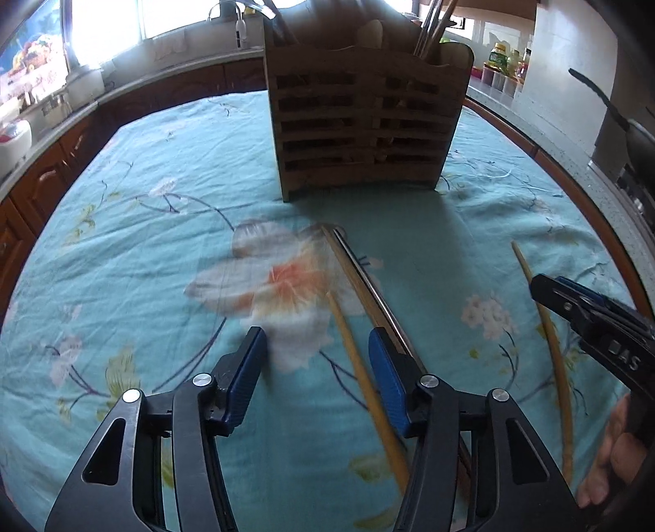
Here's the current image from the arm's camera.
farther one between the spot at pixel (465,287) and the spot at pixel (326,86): spot at pixel (465,287)
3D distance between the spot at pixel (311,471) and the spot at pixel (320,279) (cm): 10
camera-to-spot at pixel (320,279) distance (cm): 15
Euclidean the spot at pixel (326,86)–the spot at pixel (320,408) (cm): 18
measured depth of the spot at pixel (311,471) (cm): 8
